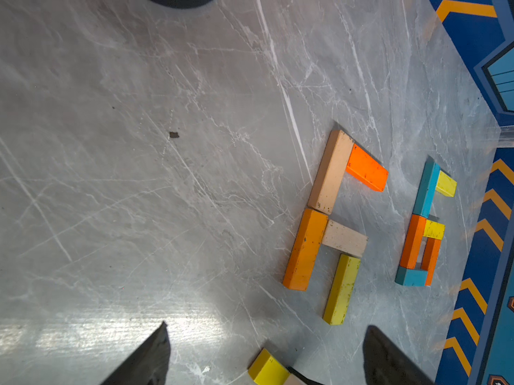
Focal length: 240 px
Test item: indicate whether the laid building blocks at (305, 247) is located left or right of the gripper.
Right
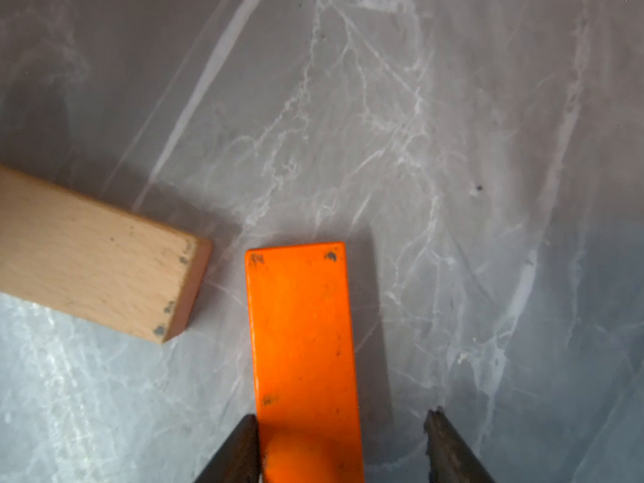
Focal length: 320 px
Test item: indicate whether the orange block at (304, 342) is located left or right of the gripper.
Left
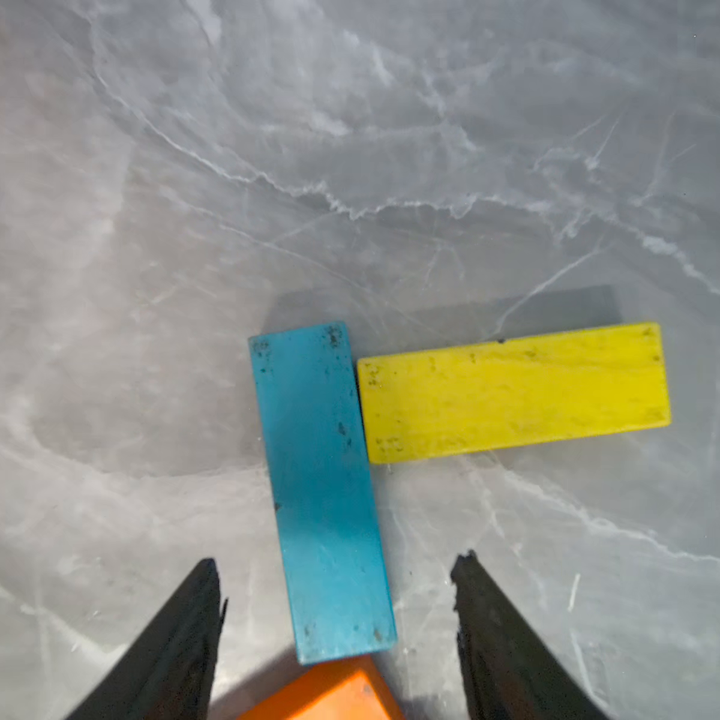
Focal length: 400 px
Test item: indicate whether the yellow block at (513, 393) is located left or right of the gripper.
Right
